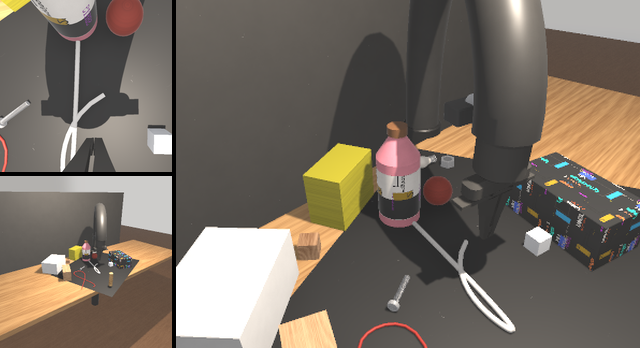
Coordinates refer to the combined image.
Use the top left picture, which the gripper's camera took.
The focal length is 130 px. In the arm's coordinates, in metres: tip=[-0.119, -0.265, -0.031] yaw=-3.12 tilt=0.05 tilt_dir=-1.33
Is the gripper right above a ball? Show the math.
Ball: pixel (124, 16)
Going straight down, the gripper lands at: (96, 125)
Offset right in the picture ~ 0.037 m
Offset up in the picture ~ 0.143 m
Picture right, in the arm's axes = (cos(yaw), sin(yaw)) = (cos(-3.12), sin(-3.12)) = (-1.000, -0.022)
Picture up, in the arm's axes = (-sin(yaw), cos(yaw)) = (0.022, -1.000)
Move = offset right * picture right + offset up * picture up = 0.037 * (-1.000, -0.022) + 0.143 * (0.022, -1.000) = (-0.034, -0.144) m
Goal = tip + move = (-0.119, -0.265) + (-0.034, -0.144) = (-0.153, -0.409) m
Length of the move = sqrt((-0.034)**2 + (-0.144)**2) = 0.148 m
Lined up (within 0.02 m)? 0.148 >= 0.02, so no
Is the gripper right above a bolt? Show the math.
Bolt: pixel (4, 120)
Going straight down, the gripper lands at: (96, 125)
Offset right in the picture ~ -0.136 m
Offset up in the picture ~ 0.012 m
Picture right, in the arm's axes = (cos(yaw), sin(yaw)) = (cos(-3.12), sin(-3.12)) = (-1.000, -0.022)
Picture up, in the arm's axes = (-sin(yaw), cos(yaw)) = (0.022, -1.000)
Move = offset right * picture right + offset up * picture up = -0.136 * (-1.000, -0.022) + 0.012 * (0.022, -1.000) = (0.136, -0.009) m
Goal = tip + move = (-0.119, -0.265) + (0.136, -0.009) = (0.017, -0.274) m
Length of the move = sqrt(0.136**2 + (-0.009)**2) = 0.136 m
Lined up (within 0.02 m)? 0.136 >= 0.02, so no
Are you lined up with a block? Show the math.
Block: pixel (160, 141)
Going straight down, the gripper lands at: (96, 125)
Offset right in the picture ~ 0.088 m
Offset up in the picture ~ -0.015 m
Picture right, in the arm's axes = (cos(yaw), sin(yaw)) = (cos(-3.12), sin(-3.12)) = (-1.000, -0.022)
Picture up, in the arm's axes = (-sin(yaw), cos(yaw)) = (0.022, -1.000)
Move = offset right * picture right + offset up * picture up = 0.088 * (-1.000, -0.022) + (-0.015) * (0.022, -1.000) = (-0.088, 0.013) m
Goal = tip + move = (-0.119, -0.265) + (-0.088, 0.013) = (-0.207, -0.252) m
Length of the move = sqrt((-0.088)**2 + 0.013**2) = 0.089 m
Lined up (within 0.02 m)? 0.089 >= 0.02, so no
